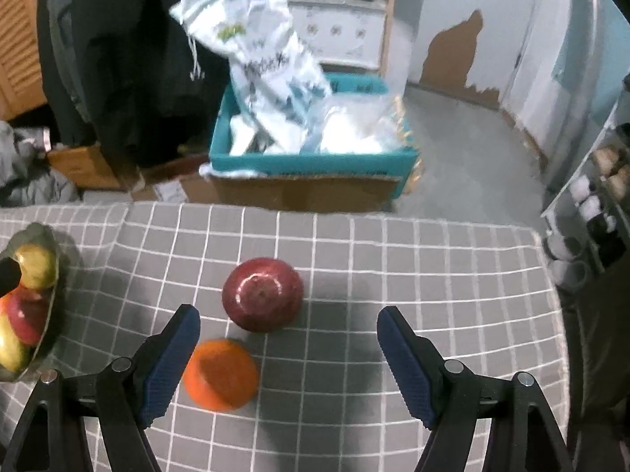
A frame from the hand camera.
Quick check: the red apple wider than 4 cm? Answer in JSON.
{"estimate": true}
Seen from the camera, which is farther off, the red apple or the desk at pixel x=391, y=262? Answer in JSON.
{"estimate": "desk"}
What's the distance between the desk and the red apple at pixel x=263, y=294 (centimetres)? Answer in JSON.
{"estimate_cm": 15.0}
